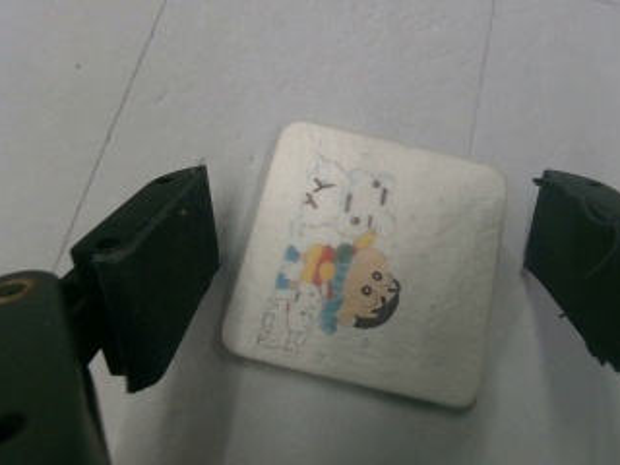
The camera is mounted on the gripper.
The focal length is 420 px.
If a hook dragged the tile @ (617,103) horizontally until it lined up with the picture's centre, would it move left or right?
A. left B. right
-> A
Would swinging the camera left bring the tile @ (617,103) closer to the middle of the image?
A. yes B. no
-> B
